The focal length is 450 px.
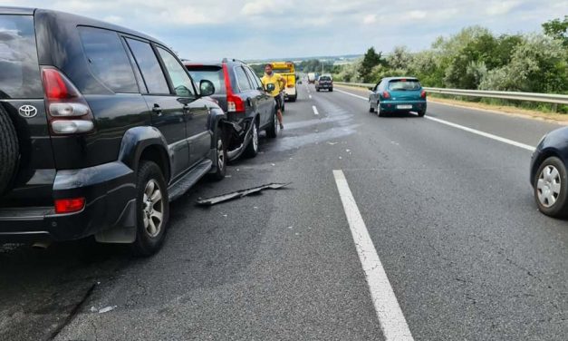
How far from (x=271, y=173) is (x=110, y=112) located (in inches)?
168

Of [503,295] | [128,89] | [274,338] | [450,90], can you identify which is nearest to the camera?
[274,338]

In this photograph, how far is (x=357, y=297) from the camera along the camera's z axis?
10.6 feet

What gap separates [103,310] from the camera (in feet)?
10.1

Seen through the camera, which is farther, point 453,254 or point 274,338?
point 453,254

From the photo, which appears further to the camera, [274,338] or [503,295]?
[503,295]

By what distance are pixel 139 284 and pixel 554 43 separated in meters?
28.2

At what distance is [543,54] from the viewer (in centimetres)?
2484

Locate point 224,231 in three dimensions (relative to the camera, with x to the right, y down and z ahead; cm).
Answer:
(-61, 62, 461)

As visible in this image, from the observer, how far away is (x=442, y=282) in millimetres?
3430

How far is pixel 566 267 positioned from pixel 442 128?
9.73 m

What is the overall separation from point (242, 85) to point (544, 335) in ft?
21.6

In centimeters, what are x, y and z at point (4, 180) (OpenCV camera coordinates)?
(-178, 7, 290)

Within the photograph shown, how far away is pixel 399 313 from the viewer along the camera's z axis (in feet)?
9.82

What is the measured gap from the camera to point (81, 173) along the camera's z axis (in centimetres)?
301

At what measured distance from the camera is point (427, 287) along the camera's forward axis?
132 inches

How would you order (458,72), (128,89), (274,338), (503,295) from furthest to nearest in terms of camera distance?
(458,72) > (128,89) > (503,295) > (274,338)

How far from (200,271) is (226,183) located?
124 inches

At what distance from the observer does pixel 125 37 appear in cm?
414

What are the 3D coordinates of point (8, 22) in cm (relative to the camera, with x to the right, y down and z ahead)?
(-182, -98, 299)

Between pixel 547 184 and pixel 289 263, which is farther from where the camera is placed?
pixel 547 184

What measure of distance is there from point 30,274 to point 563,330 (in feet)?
12.6

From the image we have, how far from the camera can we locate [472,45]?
34.0m
